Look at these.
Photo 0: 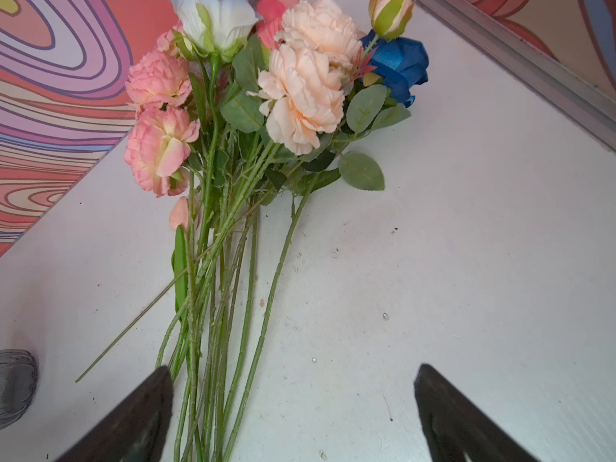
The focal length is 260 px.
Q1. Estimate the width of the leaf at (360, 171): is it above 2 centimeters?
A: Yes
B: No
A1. A: Yes

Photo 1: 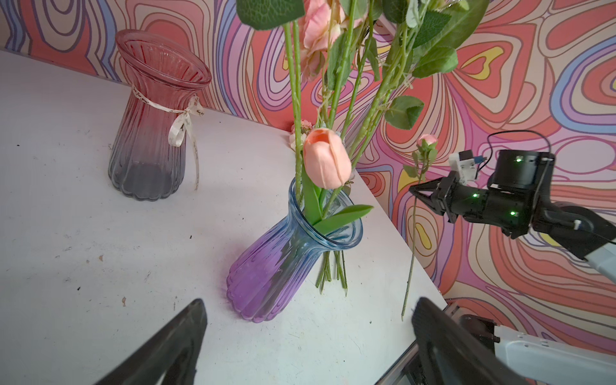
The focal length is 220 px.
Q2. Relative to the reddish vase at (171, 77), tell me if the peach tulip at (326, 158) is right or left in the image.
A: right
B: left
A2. A: right

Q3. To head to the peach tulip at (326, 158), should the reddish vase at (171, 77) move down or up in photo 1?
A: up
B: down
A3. B: down

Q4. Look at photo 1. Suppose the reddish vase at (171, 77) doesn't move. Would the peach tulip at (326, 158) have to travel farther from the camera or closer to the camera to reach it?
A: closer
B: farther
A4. B: farther

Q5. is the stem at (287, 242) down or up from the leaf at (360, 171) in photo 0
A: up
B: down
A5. B: down

